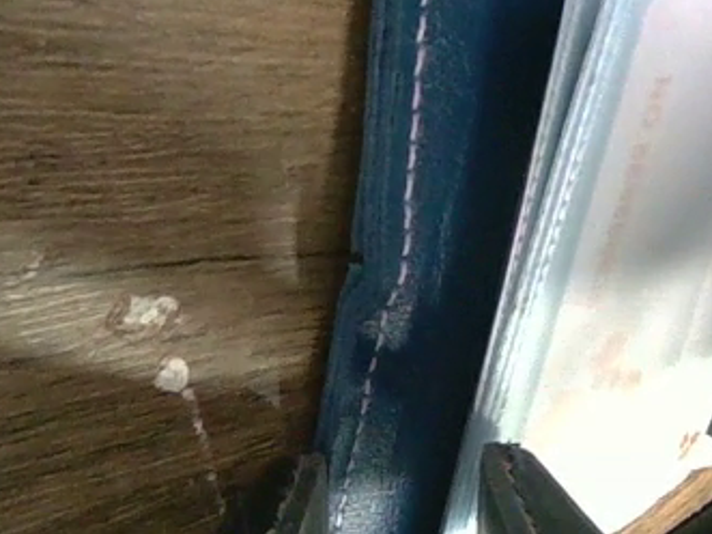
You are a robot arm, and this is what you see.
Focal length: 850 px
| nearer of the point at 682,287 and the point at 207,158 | point at 207,158 |
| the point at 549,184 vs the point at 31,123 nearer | point at 31,123 |
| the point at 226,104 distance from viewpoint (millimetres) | 69 |
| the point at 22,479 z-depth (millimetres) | 73 |
